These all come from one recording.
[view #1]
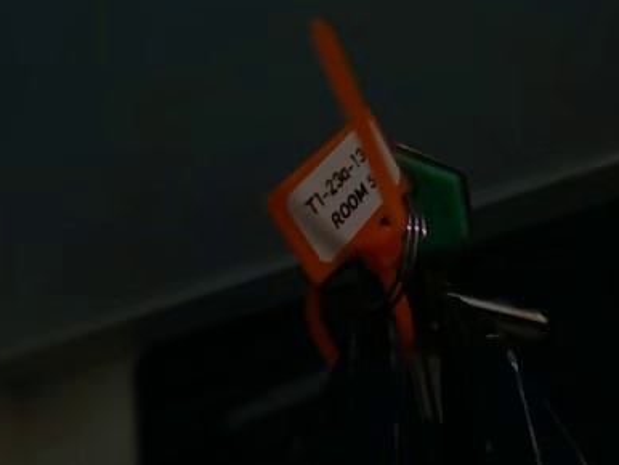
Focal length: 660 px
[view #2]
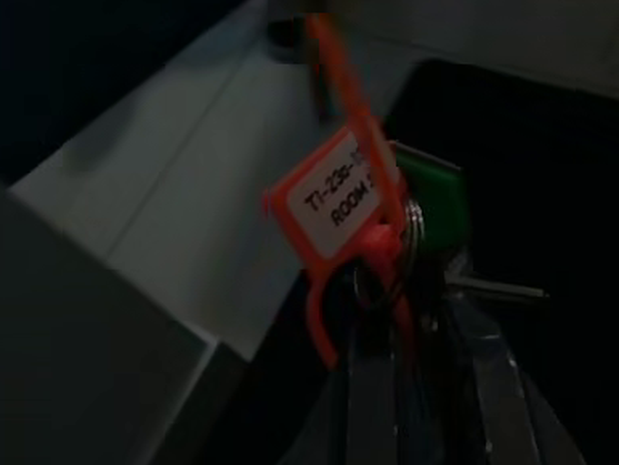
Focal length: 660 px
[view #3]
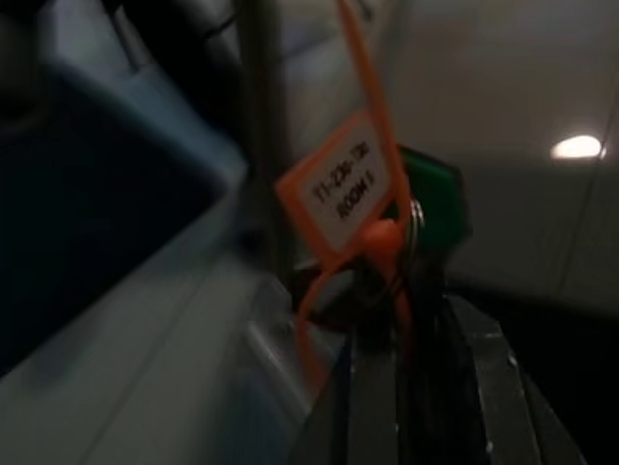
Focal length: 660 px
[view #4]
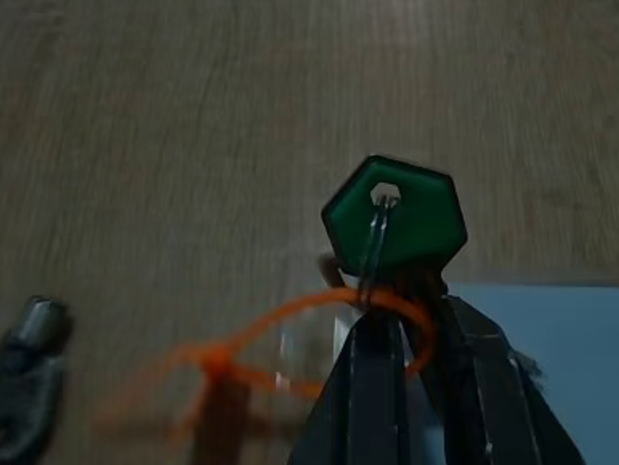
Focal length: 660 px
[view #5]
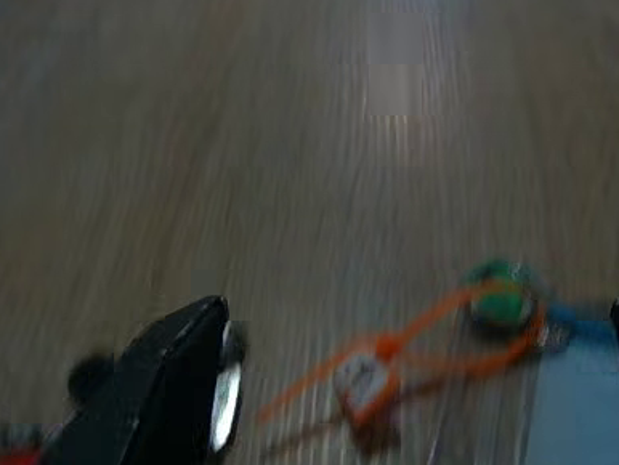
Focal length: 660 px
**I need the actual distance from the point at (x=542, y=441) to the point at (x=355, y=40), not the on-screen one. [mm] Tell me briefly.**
It comes to 203 mm.

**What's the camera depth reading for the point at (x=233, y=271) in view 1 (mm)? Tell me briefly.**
About 879 mm from the camera.

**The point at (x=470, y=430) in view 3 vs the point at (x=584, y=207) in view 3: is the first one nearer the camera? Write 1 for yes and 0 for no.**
1

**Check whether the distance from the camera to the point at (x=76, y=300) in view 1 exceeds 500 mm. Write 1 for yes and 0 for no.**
1

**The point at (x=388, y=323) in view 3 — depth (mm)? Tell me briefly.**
The point at (x=388, y=323) in view 3 sits about 92 mm away.

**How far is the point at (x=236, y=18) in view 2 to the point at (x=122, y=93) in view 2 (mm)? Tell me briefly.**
Approximately 253 mm.

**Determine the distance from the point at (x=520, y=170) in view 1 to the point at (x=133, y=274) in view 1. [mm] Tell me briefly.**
~506 mm

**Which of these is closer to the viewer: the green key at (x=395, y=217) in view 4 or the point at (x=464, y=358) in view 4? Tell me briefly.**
The point at (x=464, y=358) in view 4 is closer.

